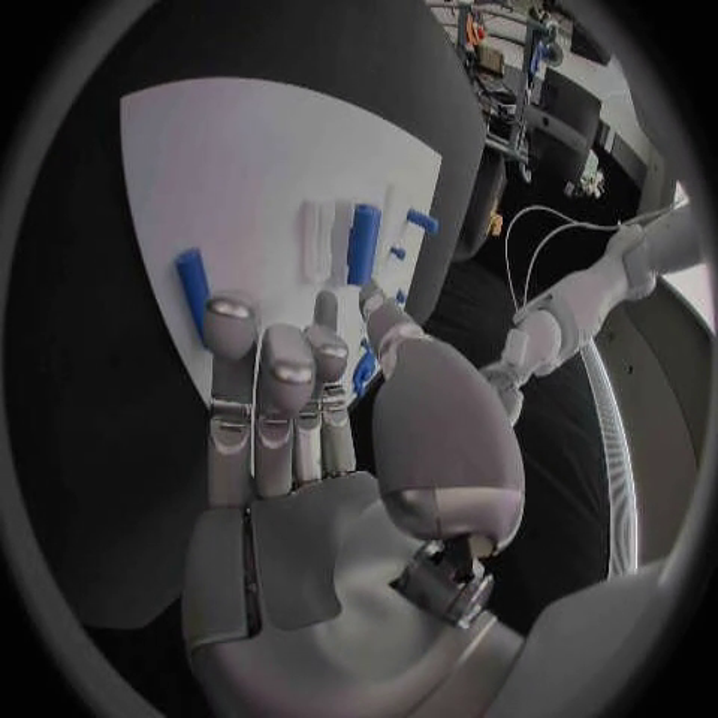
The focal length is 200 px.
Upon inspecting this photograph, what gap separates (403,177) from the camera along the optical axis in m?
0.20

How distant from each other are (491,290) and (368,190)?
8.278ft

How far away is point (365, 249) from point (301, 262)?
56 mm

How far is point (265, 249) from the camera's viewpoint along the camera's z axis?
125 millimetres

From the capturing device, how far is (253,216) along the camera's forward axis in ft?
0.35

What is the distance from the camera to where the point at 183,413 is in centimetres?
12.3

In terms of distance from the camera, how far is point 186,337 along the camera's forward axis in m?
0.10

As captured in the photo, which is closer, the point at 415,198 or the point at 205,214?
the point at 205,214

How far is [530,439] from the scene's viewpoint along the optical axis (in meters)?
0.89

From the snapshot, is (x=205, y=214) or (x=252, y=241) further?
(x=252, y=241)

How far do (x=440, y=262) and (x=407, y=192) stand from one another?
37.1 cm

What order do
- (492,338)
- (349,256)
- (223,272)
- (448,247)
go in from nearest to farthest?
(223,272)
(349,256)
(448,247)
(492,338)

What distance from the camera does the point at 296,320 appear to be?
183mm

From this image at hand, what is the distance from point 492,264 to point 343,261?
3.23 metres

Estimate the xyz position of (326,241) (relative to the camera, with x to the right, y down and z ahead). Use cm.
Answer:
(-2.2, -8.0, 16.0)

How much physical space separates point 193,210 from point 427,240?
15.75 inches

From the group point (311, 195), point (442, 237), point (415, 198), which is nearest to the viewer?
point (311, 195)

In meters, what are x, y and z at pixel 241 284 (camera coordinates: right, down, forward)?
(-0.077, -0.040, 0.123)

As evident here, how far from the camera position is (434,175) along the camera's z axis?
26.1 cm

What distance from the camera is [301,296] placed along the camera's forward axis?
0.17m

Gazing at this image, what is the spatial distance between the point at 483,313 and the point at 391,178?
1932mm

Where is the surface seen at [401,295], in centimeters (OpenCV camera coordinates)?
(8.4, -8.6, 33.3)
